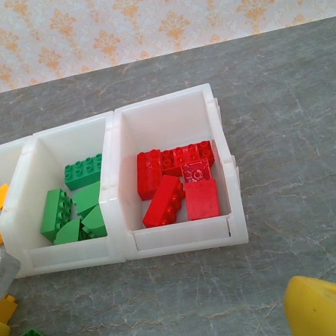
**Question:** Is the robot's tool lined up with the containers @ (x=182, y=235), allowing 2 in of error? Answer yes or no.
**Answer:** no

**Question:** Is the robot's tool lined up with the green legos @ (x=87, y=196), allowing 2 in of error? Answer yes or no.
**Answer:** no

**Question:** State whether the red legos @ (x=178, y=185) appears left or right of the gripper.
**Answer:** right

